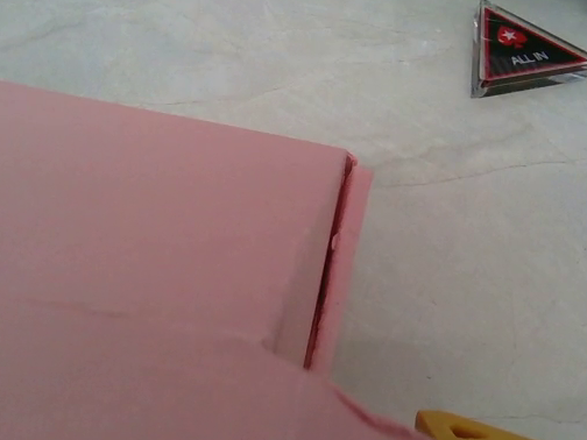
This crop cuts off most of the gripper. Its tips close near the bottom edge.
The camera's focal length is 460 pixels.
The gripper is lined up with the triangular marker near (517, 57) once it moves 92 mm right and 66 mm up.
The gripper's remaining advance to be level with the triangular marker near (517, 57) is 171 mm.
